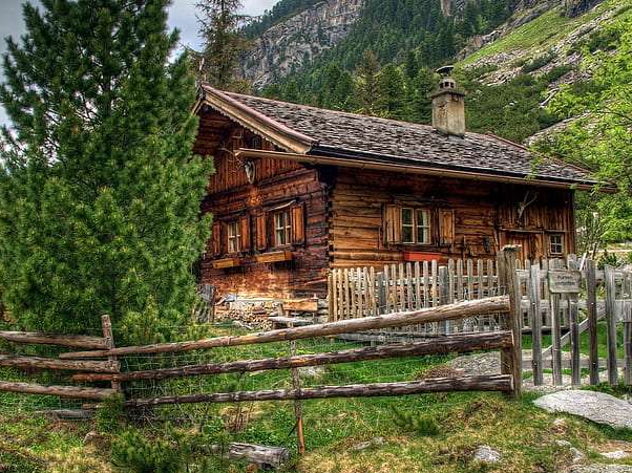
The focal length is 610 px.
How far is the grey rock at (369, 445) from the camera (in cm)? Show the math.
Opposite edges: (350, 450), (385, 439)
Actual size ≈ 38.5 cm
Size in pixels = sqrt((385 - 350)^2 + (450 - 439)^2) = 37 px
Distance = focal length * actual size / size in pixels = 610 * 38.5 / 37 = 634.7 cm
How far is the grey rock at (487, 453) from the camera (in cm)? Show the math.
Opposite edges: (473, 453), (501, 457)
Actual size ≈ 25.6 cm
Size in pixels = sqrt((501 - 473)^2 + (457 - 453)^2) = 28 px
Distance = focal length * actual size / size in pixels = 610 * 25.6 / 28 = 557.7 cm
